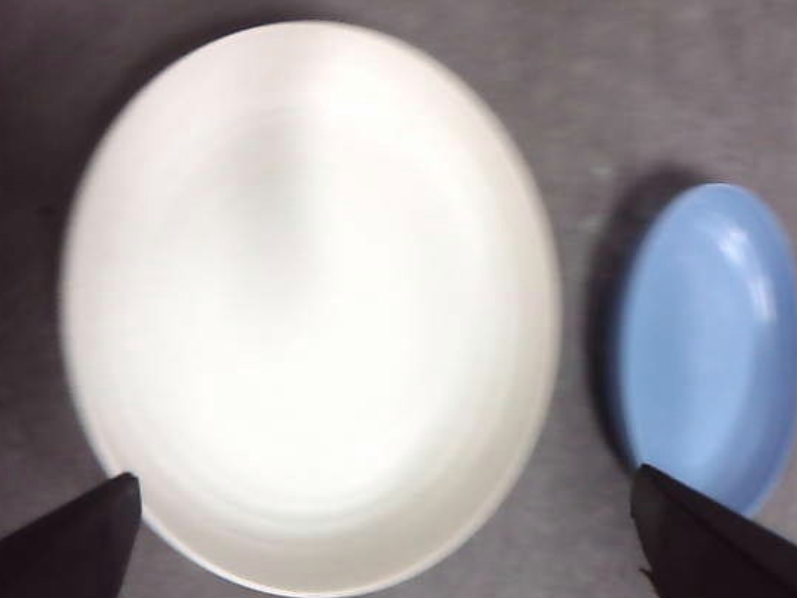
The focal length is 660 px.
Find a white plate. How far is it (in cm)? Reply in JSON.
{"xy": [314, 305], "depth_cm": 25.6}
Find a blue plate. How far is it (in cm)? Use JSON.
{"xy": [711, 342], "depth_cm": 41.4}
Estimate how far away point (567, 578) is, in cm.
34.7
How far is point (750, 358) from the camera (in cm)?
44.0
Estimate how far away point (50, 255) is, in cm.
20.3
